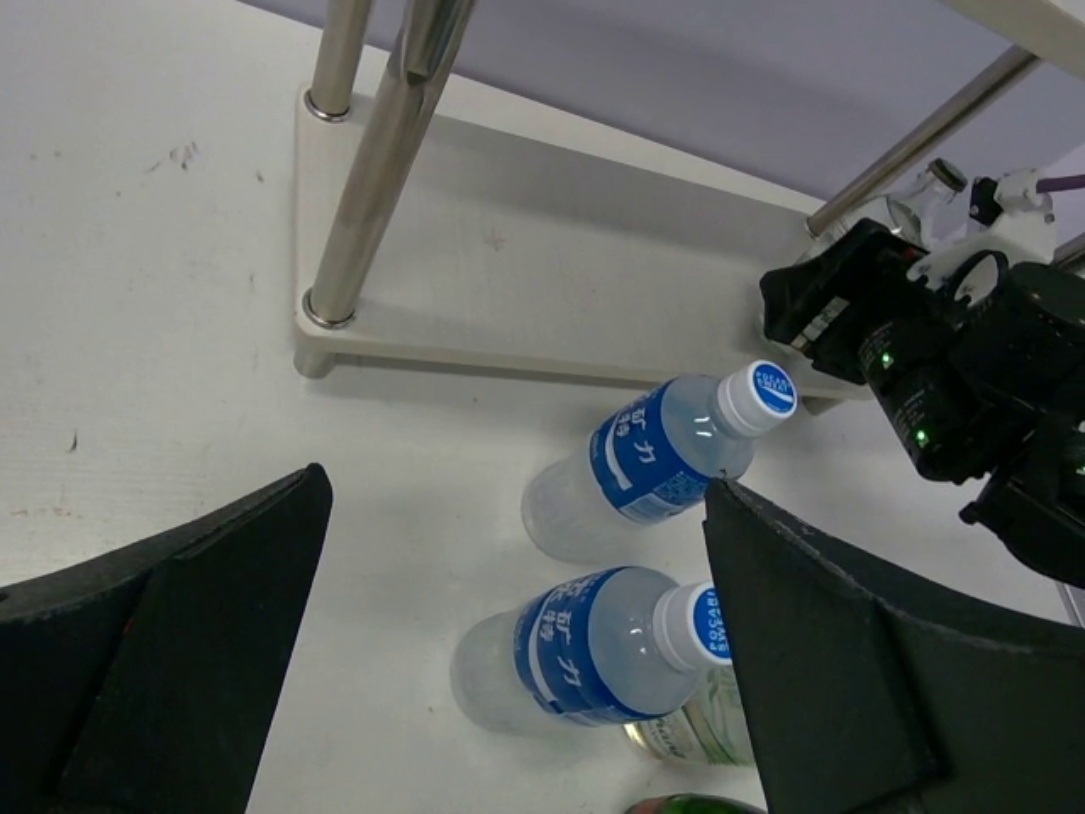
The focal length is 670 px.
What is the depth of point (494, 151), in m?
0.494
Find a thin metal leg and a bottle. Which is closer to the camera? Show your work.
Thin metal leg: at (329, 63), depth ≈ 40.7 cm
Bottle: at (646, 467), depth ≈ 34.1 cm
Compare the depths: 34.1 < 40.7
Answer: bottle
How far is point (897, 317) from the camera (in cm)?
41.1
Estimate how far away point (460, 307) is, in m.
0.418
